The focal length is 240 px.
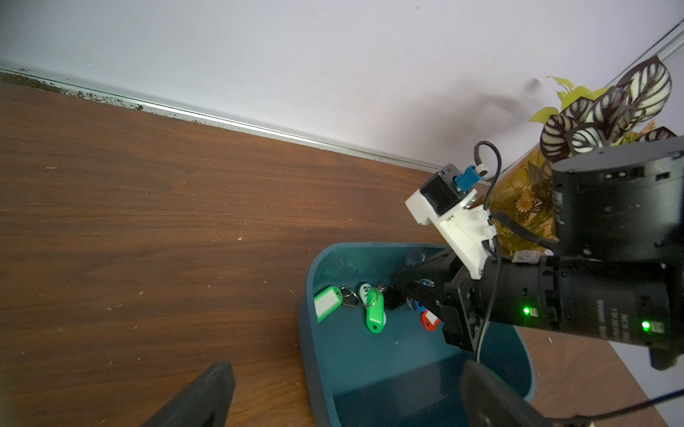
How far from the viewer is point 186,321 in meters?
0.201

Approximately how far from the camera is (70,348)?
16.3 centimetres

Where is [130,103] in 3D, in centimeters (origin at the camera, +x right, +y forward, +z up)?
(-26.1, 29.5, 14.7)

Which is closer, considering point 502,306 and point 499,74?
point 502,306

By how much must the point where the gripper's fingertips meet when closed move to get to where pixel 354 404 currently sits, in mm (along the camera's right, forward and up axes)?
(11, 125, -98)

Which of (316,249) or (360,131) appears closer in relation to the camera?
(316,249)

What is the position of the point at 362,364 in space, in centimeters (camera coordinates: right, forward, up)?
(2.0, 24.3, -12.7)

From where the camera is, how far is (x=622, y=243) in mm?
135

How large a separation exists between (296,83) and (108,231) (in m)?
0.283

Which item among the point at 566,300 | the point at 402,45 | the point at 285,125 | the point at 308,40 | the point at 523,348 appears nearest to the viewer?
the point at 566,300

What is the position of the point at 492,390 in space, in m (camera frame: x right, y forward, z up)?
(0.047, 0.076, -0.047)

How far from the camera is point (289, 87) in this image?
0.354 meters

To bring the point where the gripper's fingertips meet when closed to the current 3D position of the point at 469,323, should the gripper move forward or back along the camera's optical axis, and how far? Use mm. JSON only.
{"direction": "forward", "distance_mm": 108}

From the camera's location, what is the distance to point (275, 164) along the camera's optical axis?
0.344 m

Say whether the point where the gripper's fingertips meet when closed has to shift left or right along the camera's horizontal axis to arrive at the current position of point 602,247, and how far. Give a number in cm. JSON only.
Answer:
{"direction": "right", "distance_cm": 15.4}

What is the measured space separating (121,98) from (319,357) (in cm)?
36.9

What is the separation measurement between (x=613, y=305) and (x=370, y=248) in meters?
0.171

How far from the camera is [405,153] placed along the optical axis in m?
0.529

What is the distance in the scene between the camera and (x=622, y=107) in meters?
0.256

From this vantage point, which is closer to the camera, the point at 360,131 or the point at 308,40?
the point at 308,40

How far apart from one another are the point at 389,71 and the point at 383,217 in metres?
0.213

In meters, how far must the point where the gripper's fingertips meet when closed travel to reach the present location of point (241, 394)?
0.143

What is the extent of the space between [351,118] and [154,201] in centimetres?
31.7

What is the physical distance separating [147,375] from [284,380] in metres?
0.100

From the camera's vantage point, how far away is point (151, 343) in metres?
0.183

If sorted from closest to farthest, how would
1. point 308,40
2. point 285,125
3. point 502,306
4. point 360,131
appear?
point 502,306 → point 308,40 → point 285,125 → point 360,131

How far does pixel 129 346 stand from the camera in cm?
17.7
